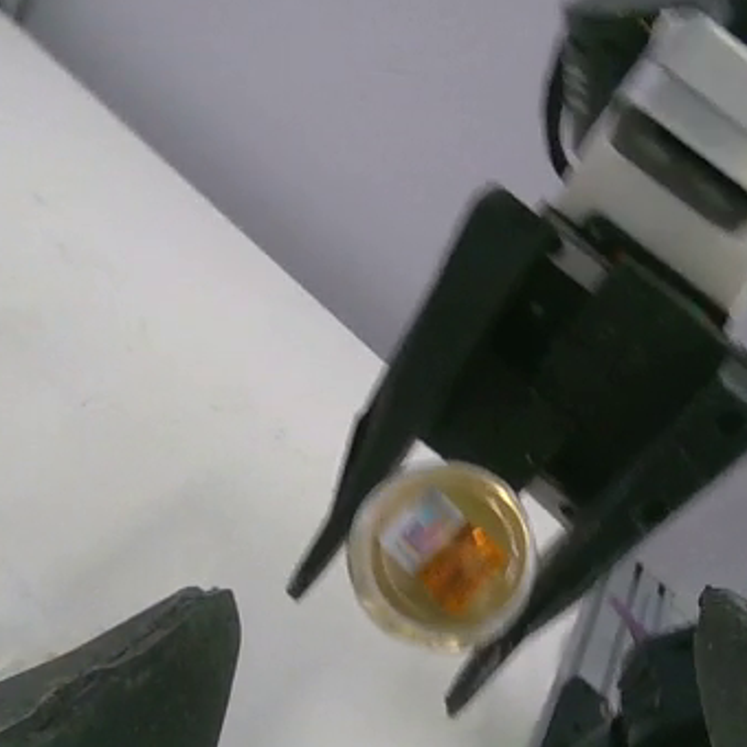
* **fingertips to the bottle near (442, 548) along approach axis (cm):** 3.5
